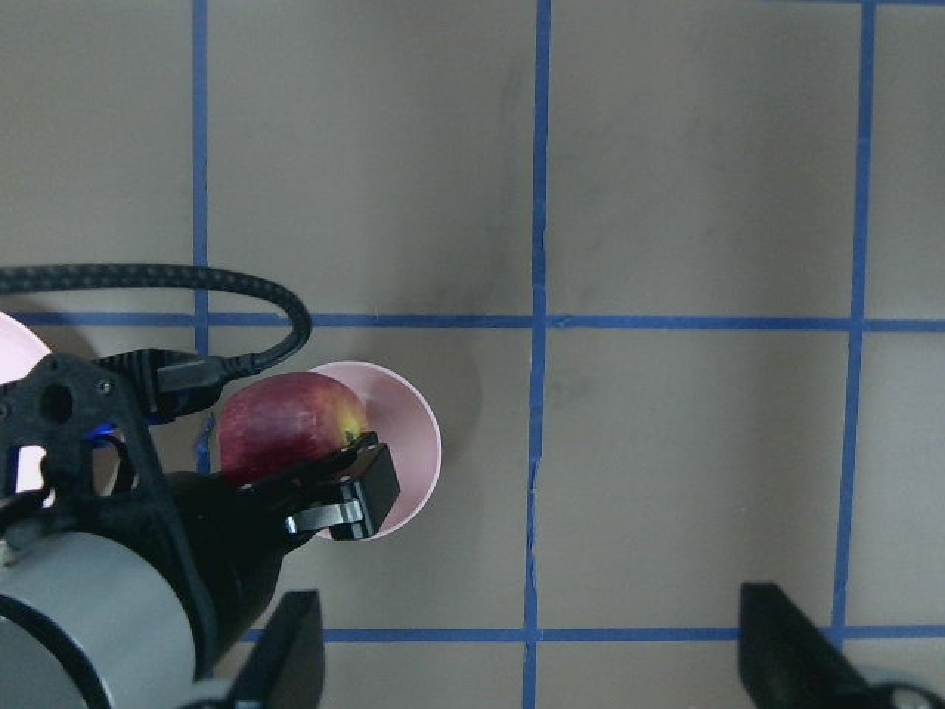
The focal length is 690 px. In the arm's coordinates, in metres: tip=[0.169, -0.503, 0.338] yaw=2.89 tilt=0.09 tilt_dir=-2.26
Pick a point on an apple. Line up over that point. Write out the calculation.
Apple: at (297, 417)
Where the gripper would land: (479, 423)
Gap right in the image ≈ -0.097 m
Gap up in the image ≈ 0.025 m
Image right, in the arm's axes = (cos(yaw), sin(yaw)) = (cos(2.89), sin(2.89)) = (-0.969, 0.249)
Image up, in the arm's axes = (-sin(yaw), cos(yaw)) = (-0.249, -0.969)
Move = gap right × image right + gap up × image up = -0.097 × (-0.969, 0.249) + 0.025 × (-0.249, -0.969) = (0.088, -0.048) m
Goal = tip + move = (0.169, -0.503) + (0.088, -0.048) = (0.257, -0.551) m
Length of the move = √(0.088² + (-0.048)²) = 0.100 m
Lined up before moving (within 0.02 m)? 0.100 ≥ 0.02, so no
